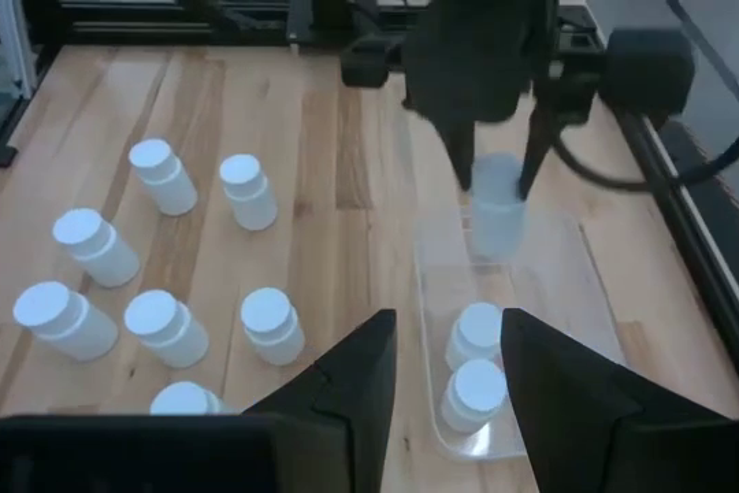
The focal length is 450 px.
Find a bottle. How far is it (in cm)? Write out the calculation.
Location: (55, 312)
Edges: (21, 294), (111, 347)
Size in the image = √((111 - 21)² + (347 - 294)²) = 104 px
Actual size ≈ 7.6 cm
Depth = focal length · actual size / size in the image = 450 · 7.6 / 104 = 32.9 cm
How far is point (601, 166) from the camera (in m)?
0.525
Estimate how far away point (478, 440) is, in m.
0.350
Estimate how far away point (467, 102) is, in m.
0.201
